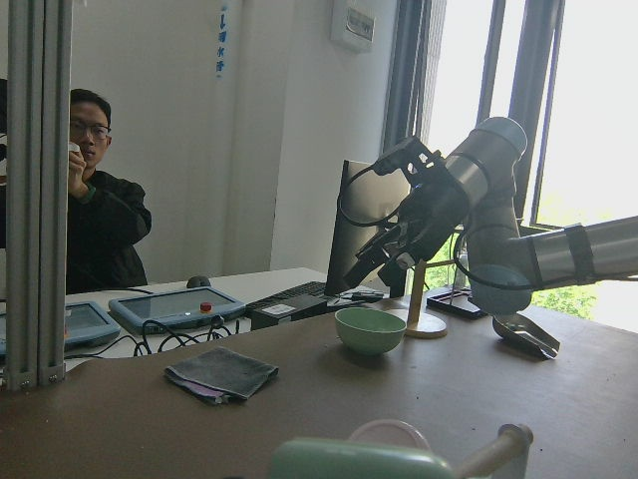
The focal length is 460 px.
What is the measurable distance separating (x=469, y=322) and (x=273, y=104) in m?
1.738

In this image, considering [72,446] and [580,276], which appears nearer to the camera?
[72,446]

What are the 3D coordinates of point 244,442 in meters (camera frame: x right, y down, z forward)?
(-0.086, 0.231, 0.534)

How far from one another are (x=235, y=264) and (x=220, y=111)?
86.4 centimetres

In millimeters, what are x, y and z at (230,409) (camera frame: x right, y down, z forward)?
(-115, 217, 602)

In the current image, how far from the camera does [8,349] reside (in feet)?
1.896

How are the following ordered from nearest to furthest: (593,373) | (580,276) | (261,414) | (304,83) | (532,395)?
1. (580,276)
2. (261,414)
3. (532,395)
4. (593,373)
5. (304,83)

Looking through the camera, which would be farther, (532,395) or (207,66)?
(207,66)

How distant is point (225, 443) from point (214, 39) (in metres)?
2.446

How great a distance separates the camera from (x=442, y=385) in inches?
29.16

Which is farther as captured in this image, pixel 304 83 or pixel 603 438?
pixel 304 83

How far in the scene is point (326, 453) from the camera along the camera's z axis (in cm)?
17.2

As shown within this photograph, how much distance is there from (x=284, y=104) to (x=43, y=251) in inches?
77.57

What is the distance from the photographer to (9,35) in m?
0.522

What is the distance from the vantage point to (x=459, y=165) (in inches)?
24.51

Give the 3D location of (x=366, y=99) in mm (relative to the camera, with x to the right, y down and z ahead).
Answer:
(294, -896, 2909)

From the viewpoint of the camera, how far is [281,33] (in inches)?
93.75

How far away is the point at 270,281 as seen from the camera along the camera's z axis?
5.449ft

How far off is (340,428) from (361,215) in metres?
0.637

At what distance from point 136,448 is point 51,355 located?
0.199 meters

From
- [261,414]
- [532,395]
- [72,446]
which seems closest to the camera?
[72,446]

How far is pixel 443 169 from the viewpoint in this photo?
23.58 inches

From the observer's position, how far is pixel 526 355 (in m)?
0.917
